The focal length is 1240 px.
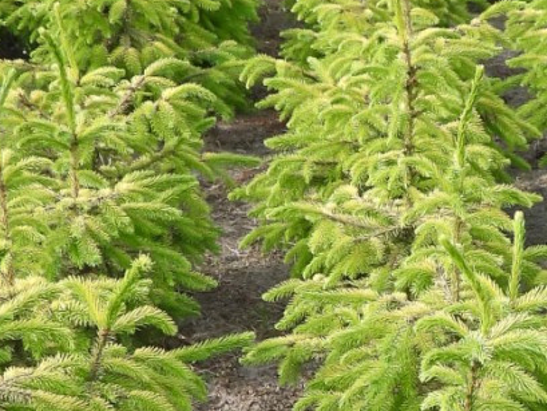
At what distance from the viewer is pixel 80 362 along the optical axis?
15.2ft

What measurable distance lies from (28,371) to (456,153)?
72.6 inches

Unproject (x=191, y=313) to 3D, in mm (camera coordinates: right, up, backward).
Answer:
(-424, -570, -6593)

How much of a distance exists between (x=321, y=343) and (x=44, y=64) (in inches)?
135

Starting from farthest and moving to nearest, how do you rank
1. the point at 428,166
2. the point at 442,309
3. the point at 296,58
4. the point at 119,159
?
1. the point at 296,58
2. the point at 119,159
3. the point at 428,166
4. the point at 442,309

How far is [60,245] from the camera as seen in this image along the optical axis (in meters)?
5.78

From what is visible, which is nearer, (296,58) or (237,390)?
(237,390)

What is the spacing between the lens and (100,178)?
20.2 feet

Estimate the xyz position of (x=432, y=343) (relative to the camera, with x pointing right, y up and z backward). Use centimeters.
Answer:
(63, -55, -487)

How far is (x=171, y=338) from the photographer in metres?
7.24

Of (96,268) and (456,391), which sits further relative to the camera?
(96,268)

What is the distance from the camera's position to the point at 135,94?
6.95 metres

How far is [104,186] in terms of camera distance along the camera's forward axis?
20.1 ft

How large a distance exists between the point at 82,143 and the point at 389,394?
215 centimetres

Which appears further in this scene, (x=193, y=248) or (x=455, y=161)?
(x=193, y=248)

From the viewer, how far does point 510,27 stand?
8189 millimetres

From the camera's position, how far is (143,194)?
20.5 feet

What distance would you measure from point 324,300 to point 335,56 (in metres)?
2.11

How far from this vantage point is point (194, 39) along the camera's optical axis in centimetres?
866

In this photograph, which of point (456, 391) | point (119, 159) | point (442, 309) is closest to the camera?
point (456, 391)

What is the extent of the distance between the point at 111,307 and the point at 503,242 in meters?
1.91

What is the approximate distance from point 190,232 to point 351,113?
3.44 feet

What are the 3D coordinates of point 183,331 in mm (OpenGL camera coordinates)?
(-518, -736, -7333)
